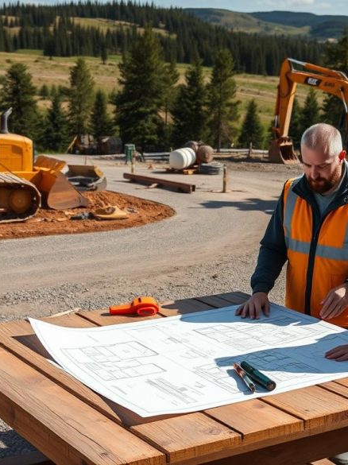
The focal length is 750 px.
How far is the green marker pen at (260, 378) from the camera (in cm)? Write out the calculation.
Edges: (239, 363), (274, 389)
Real span across the view ≈ 16.1 cm
Apparent span = √((274 − 239)² + (389 − 363)²) = 44 px
Distance from the camera = focal length × real span / apparent span = 750 × 16.1 / 44 = 274.4 cm
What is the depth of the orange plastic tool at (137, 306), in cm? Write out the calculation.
Edges: (109, 307), (160, 307)
Real span across the view ≈ 25.5 cm
Apparent span = 160 − 109 = 51 px
Distance from the camera = focal length × real span / apparent span = 750 × 25.5 / 51 = 375.0 cm
